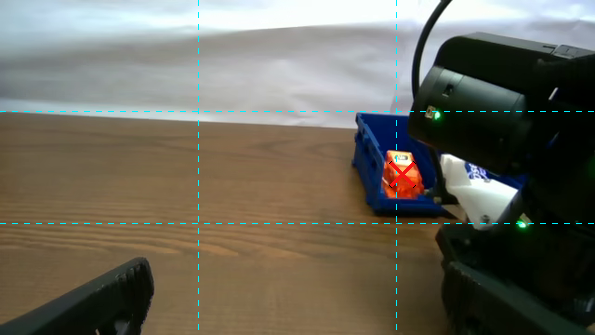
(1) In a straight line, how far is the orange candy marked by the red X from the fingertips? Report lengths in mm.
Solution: 332 mm
